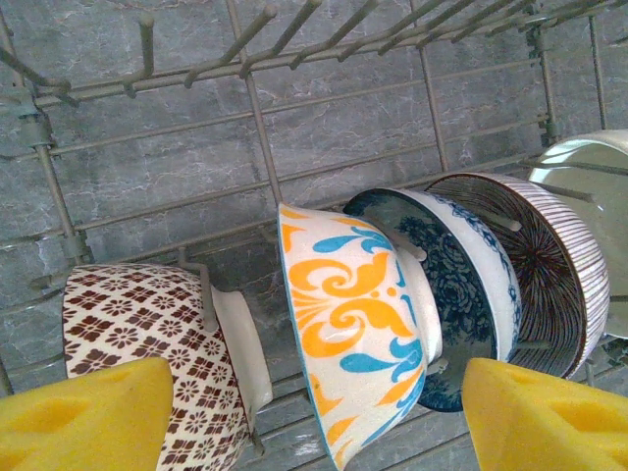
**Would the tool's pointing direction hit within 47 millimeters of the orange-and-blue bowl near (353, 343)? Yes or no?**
yes

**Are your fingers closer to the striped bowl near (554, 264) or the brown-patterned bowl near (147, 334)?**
brown-patterned bowl

